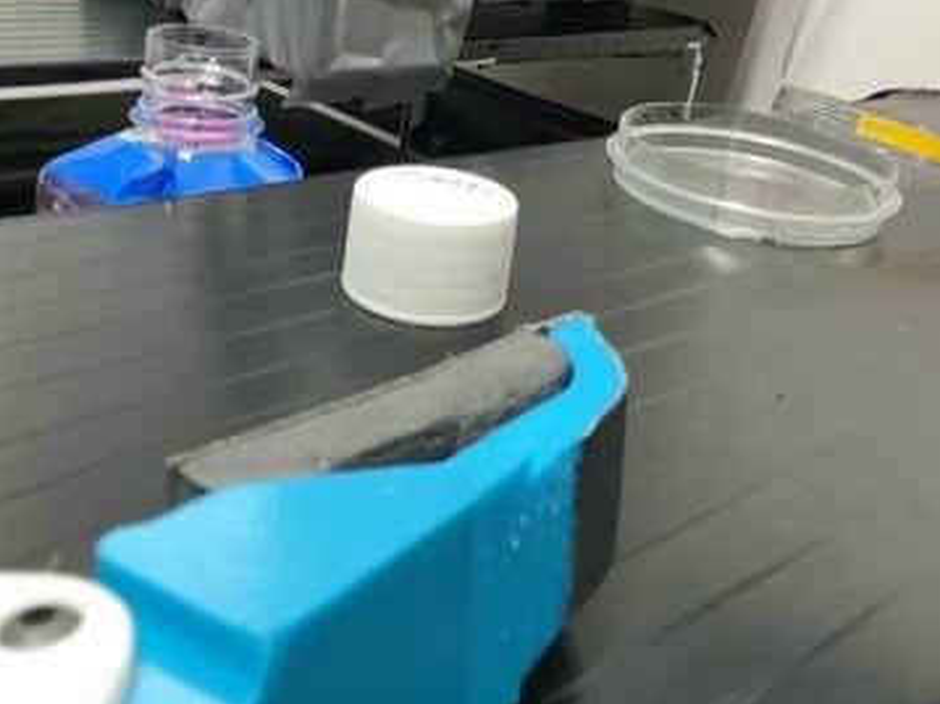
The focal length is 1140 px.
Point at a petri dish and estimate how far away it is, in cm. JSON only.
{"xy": [733, 172], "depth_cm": 40.5}
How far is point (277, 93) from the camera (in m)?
0.459
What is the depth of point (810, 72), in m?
0.780
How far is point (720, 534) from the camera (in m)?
0.193
